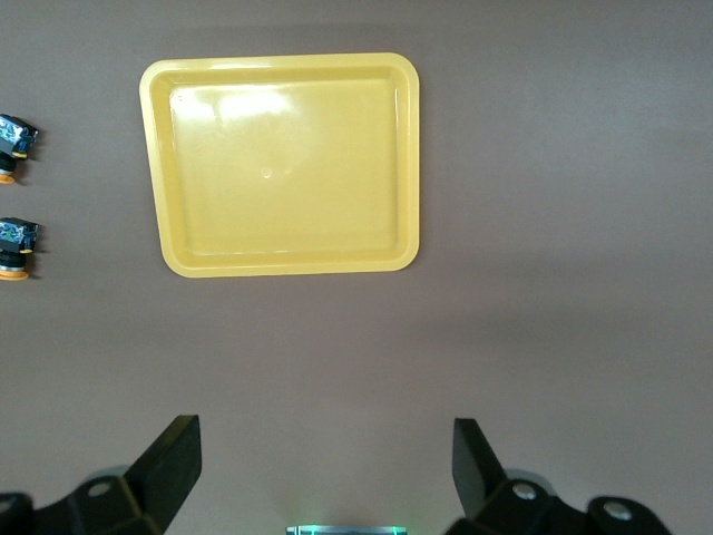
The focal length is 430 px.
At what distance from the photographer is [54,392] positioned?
24.85 inches

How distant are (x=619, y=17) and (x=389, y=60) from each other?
0.290 m

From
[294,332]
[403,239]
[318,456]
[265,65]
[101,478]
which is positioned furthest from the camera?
[318,456]

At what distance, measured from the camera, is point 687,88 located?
542 mm

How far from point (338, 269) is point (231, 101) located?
25.1 centimetres

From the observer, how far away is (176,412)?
64.1 centimetres

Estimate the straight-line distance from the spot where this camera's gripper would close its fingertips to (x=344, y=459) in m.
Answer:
0.552

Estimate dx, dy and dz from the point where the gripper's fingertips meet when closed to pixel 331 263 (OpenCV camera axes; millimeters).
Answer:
(-26, -67, 404)

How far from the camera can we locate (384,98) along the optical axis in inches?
21.34

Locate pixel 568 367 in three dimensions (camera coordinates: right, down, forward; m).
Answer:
(0.308, 0.144, 0.631)

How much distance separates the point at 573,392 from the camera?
0.641 metres

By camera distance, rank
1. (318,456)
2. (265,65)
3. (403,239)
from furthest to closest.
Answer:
(318,456) > (403,239) > (265,65)

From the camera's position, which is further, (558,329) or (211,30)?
(558,329)

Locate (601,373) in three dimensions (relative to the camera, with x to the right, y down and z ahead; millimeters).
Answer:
(358, 155, 634)

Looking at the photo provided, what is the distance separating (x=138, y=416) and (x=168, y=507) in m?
0.604

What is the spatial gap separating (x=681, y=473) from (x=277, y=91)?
829 millimetres

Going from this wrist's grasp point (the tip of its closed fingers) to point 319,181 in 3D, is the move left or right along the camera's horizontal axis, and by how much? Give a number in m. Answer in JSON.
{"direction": "left", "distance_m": 0.042}

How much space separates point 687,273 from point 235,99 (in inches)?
25.88

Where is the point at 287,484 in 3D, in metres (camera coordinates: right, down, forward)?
(-0.112, 0.338, 0.673)

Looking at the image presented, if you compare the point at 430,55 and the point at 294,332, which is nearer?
the point at 430,55

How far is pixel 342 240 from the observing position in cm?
58.4

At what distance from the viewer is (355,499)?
26.81 inches

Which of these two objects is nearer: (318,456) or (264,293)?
(264,293)

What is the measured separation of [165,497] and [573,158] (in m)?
0.591

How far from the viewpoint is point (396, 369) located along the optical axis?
24.74 inches

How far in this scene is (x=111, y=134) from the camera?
54.8 centimetres

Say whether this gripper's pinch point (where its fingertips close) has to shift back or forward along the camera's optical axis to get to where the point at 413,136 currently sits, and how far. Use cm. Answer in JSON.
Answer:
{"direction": "forward", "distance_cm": 36.8}
